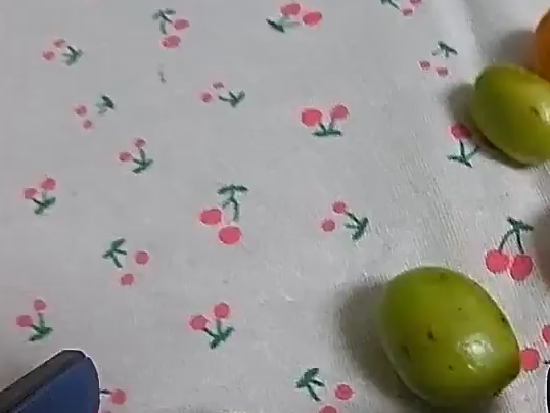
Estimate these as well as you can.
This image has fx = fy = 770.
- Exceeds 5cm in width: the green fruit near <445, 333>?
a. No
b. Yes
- a. No
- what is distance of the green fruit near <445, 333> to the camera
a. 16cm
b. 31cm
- a. 16cm
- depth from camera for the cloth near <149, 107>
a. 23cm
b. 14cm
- a. 23cm
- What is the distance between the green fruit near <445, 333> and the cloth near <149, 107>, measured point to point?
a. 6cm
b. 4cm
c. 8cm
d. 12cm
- d. 12cm
